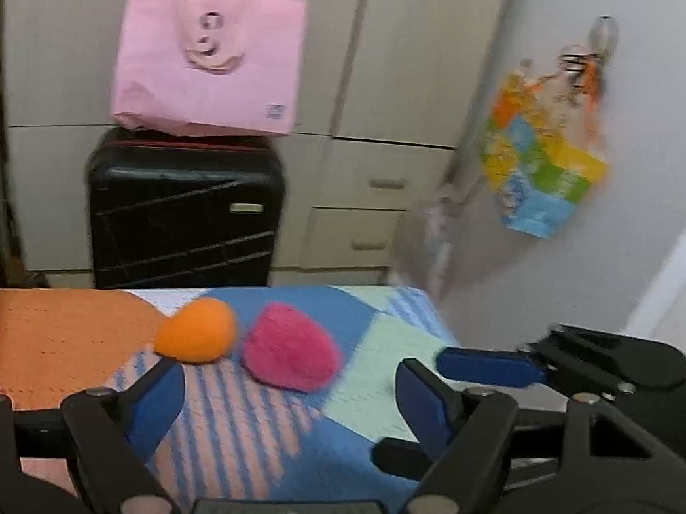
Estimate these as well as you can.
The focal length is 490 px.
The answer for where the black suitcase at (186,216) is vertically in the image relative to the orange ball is up.
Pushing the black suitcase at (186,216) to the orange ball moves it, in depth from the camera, closer
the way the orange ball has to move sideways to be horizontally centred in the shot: right.
